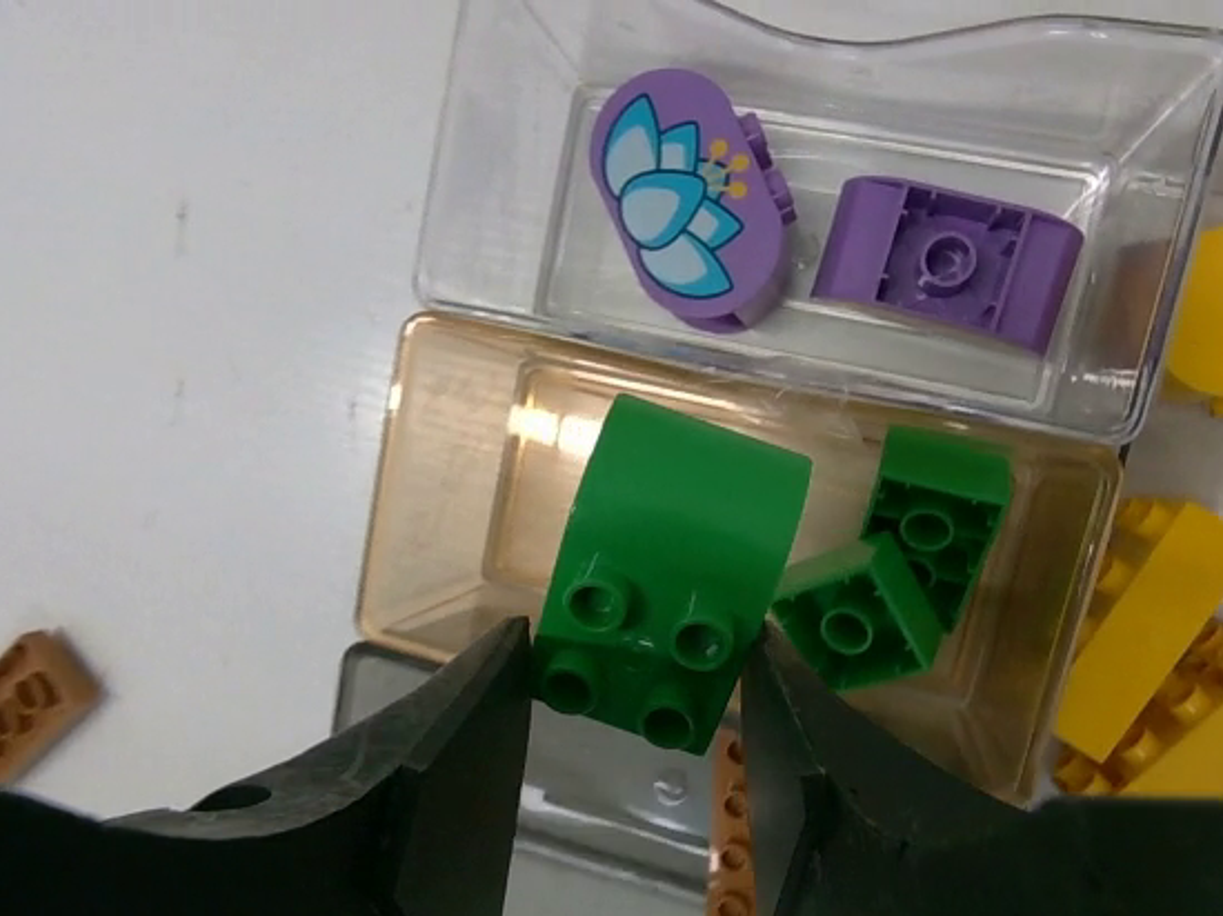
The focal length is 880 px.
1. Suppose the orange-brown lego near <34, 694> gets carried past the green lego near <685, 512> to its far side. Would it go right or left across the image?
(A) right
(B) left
A
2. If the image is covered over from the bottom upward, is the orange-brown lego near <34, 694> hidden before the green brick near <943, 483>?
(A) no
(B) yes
B
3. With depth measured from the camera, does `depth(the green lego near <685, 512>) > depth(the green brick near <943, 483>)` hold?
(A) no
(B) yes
A
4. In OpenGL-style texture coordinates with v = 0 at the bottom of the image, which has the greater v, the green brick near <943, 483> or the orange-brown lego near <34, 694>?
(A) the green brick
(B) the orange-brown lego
A
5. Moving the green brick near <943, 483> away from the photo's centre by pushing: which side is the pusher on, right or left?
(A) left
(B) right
A
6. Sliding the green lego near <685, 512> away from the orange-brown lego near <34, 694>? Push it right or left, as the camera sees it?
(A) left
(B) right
B
